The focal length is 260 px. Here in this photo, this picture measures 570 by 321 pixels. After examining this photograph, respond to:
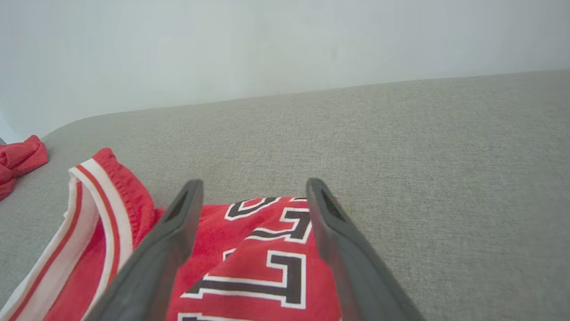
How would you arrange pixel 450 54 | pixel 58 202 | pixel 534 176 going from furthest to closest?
pixel 450 54
pixel 58 202
pixel 534 176

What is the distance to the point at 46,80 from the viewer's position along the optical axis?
2.109ft

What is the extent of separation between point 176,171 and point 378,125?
0.646 feet

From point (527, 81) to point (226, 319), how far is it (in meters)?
0.357

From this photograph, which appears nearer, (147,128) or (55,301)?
(55,301)

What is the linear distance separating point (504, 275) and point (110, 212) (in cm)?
22.5

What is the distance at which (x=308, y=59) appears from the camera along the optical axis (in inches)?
18.64

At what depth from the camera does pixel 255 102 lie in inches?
14.43

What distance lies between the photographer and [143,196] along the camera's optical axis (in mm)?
176

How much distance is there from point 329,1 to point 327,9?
0.037 feet

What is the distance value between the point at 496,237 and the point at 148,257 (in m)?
0.173

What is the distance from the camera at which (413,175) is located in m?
0.193

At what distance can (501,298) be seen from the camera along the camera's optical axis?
5.01 inches

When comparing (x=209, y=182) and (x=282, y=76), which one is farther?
(x=282, y=76)

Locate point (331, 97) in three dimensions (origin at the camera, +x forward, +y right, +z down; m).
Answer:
(0.328, 0.057, -0.079)

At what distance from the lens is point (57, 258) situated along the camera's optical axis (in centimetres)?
15.5

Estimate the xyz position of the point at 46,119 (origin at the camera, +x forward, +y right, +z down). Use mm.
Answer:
(740, -744, -128)

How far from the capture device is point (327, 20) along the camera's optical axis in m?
0.427

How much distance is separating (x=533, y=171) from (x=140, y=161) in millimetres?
337

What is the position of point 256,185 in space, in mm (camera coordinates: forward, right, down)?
(212, -23, 20)

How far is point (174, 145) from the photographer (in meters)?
0.292

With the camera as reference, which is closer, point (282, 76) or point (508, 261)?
point (508, 261)

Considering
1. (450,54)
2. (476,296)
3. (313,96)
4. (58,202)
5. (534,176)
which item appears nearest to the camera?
(476,296)
